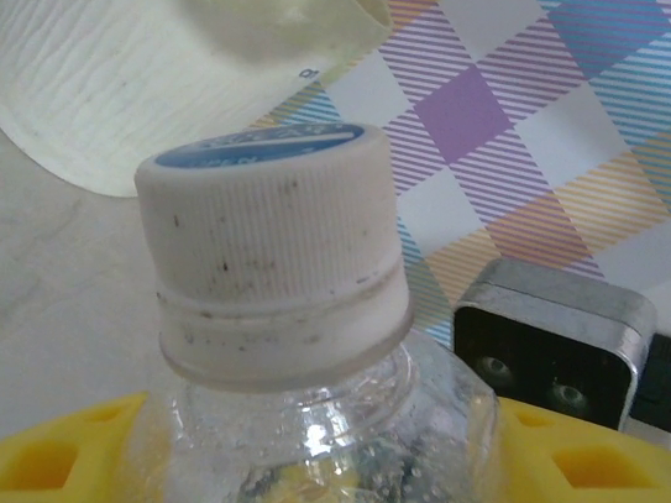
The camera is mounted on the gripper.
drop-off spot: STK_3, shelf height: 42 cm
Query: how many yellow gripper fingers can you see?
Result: there are two yellow fingers, one on each side.
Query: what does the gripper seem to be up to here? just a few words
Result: grasping a clear plastic bottle
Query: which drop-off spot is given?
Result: the drop-off spot is STK_3.
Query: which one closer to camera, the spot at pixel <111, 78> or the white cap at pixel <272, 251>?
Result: the white cap
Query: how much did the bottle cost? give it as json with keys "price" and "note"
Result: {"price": null, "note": "can't tell the price from the photo"}
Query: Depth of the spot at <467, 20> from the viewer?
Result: 57.2 centimetres
